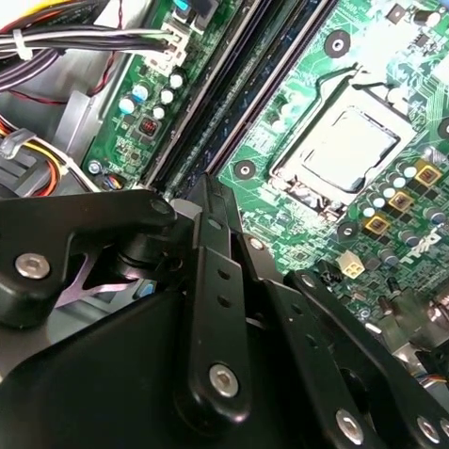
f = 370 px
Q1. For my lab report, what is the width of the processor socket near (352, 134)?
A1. Approximately 66 mm.

